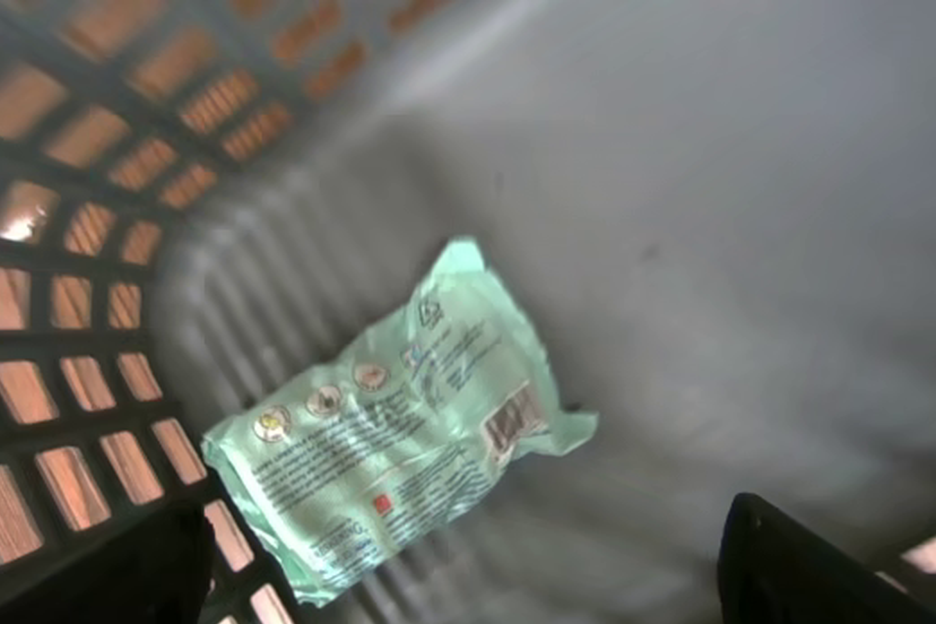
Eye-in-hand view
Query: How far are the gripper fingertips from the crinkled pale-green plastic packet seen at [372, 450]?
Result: Looks like 106 mm.
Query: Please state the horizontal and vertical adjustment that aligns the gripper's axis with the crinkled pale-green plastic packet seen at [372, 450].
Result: Move the gripper 21 mm to the left and 54 mm down.
